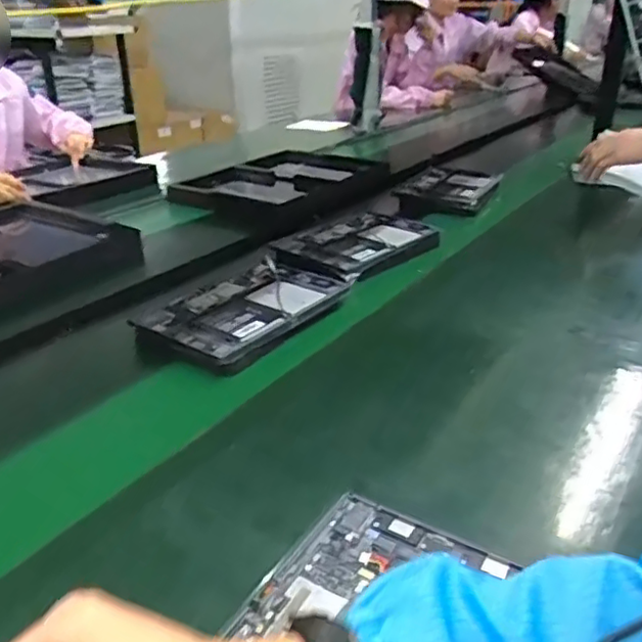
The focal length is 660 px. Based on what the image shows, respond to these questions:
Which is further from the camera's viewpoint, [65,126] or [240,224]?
[65,126]

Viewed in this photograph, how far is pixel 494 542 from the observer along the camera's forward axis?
1.841 ft

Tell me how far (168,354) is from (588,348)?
507mm

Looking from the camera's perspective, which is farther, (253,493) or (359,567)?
(253,493)

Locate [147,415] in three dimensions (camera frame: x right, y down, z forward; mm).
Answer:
(-172, 94, 652)

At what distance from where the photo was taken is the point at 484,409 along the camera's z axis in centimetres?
69.3

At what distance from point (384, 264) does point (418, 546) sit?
0.585 m

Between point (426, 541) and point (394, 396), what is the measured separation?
247mm

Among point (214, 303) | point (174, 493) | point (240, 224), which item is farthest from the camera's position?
point (240, 224)

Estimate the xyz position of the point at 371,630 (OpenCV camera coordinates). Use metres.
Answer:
(0.024, 0.149, 0.317)

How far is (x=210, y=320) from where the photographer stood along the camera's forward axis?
81.5cm

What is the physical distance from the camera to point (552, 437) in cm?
65.4

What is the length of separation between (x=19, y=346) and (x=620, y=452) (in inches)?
27.57

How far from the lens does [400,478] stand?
618 millimetres

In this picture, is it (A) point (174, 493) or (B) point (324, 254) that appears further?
(B) point (324, 254)

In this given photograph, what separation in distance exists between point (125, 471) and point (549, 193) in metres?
1.028

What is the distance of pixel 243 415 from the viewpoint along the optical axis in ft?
2.093

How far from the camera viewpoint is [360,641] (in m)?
0.315

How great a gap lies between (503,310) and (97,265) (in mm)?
620

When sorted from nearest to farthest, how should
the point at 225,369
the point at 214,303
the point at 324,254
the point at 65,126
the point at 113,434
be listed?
the point at 113,434
the point at 225,369
the point at 214,303
the point at 324,254
the point at 65,126

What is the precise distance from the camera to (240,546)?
0.528 m

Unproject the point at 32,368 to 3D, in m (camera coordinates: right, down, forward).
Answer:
(-0.367, 0.060, 0.834)

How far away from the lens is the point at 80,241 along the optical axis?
3.766 ft
